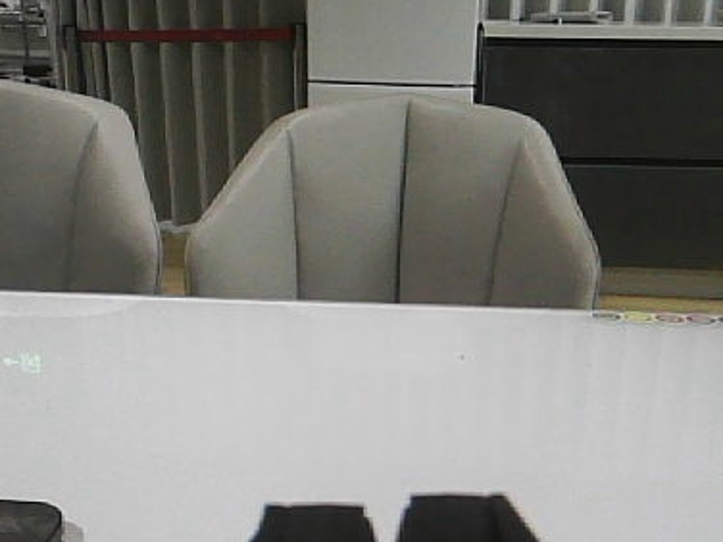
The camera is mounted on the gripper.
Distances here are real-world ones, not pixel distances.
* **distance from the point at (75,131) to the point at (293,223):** 29 centimeters.
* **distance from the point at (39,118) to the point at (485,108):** 56 centimeters.
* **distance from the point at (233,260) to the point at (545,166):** 38 centimeters.
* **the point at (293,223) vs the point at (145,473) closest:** The point at (145,473).
